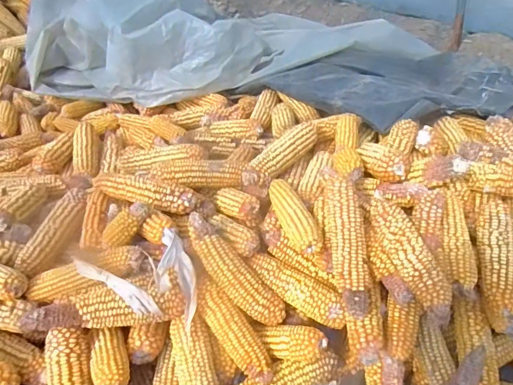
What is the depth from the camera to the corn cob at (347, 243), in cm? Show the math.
Edge pixels: (338, 174), (354, 317)
Physical size parallel to the image plane: about 19.6 cm
Size in the image = sqrt((354 - 338)^2 + (317 - 174)^2) = 144 px
Focal length: about 410 px
Depth = focal length * physical size / size in the image = 410 * 19.6 / 144 = 55.8 cm
